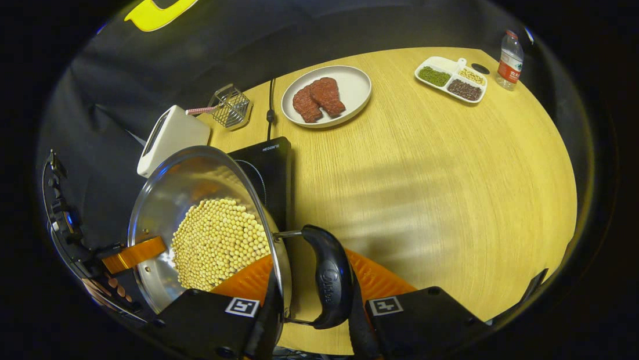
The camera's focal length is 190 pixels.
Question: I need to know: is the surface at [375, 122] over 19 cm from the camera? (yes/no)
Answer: Yes.

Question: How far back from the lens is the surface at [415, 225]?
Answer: Roughly 23.1 cm.

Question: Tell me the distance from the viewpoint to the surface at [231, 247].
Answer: Roughly 17.6 cm.

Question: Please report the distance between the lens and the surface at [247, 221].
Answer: Roughly 18.5 cm.

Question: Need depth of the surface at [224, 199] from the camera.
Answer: Roughly 20.5 cm.

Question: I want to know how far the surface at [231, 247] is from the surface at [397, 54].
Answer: Roughly 61.9 cm.

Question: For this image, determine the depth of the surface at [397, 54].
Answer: Roughly 38.0 cm.

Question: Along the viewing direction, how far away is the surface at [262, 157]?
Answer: Roughly 31.4 cm.

